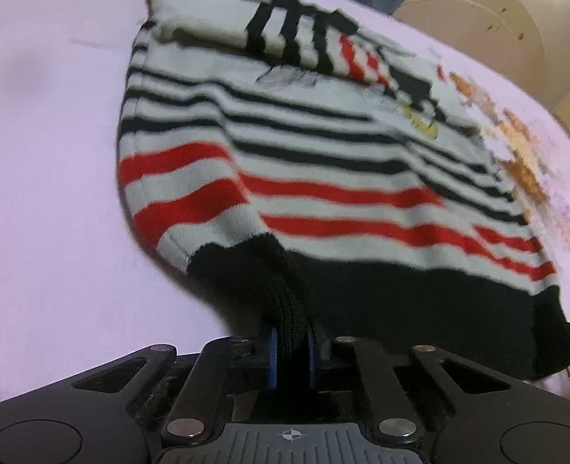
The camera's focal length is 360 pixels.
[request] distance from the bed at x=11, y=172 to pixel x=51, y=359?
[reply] Estimated: 10.5 cm.
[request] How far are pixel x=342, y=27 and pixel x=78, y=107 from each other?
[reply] About 42.9 cm.
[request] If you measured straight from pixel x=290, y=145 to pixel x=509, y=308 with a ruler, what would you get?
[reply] About 22.2 cm apart.
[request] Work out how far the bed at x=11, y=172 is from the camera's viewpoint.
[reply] 15.2 cm from the camera.
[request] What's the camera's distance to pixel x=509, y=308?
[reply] Pixel x=509, y=308 sits about 25.3 cm away.
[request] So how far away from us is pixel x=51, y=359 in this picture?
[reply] Pixel x=51, y=359 sits about 11.8 cm away.
